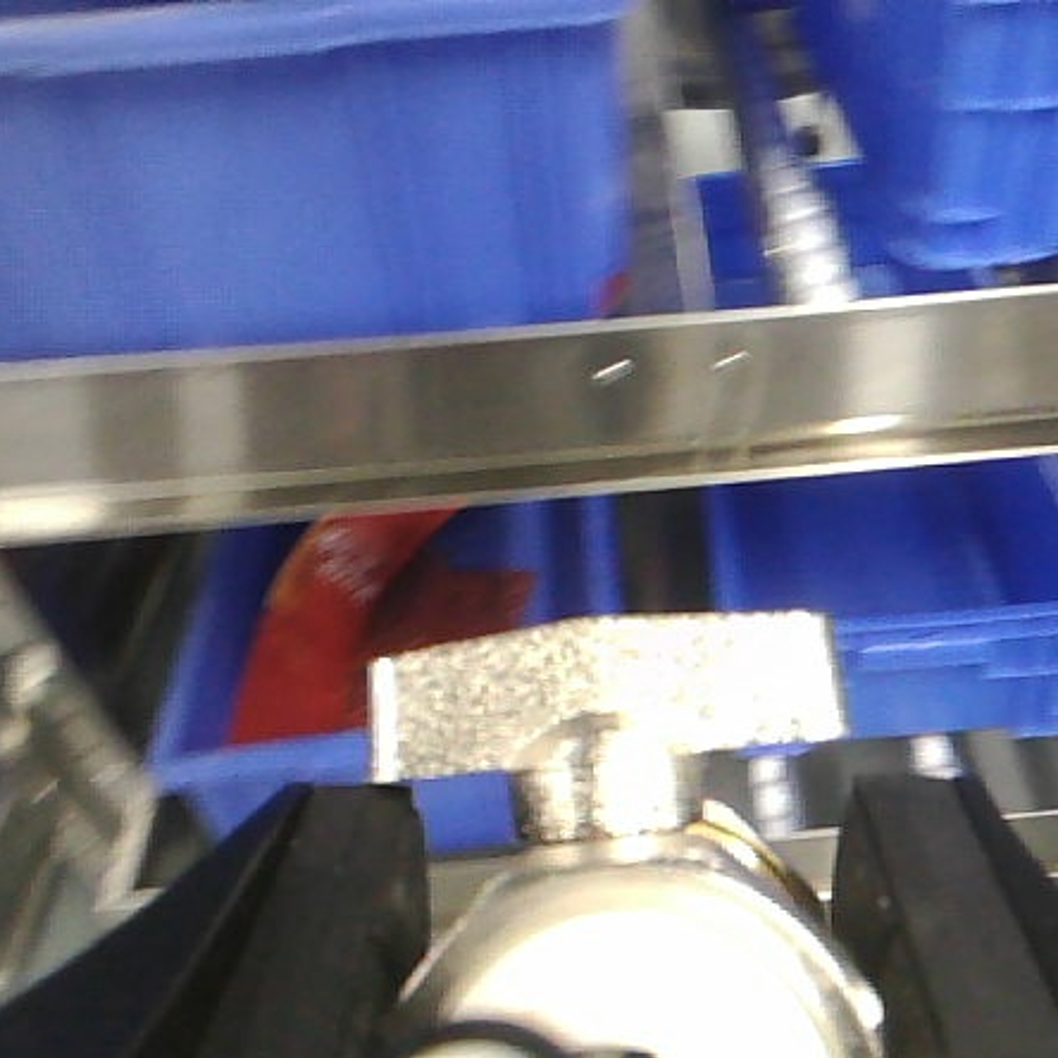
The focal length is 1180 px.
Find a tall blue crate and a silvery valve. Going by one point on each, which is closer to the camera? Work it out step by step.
Tall blue crate: pixel (122, 177), depth ≈ 49.7 cm
Silvery valve: pixel (599, 708), depth ≈ 12.2 cm
Comparison: 12.2 < 49.7
Closer to the camera: silvery valve
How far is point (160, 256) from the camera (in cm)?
52.2
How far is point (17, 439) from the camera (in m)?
0.58
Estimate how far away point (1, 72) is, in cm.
47.2
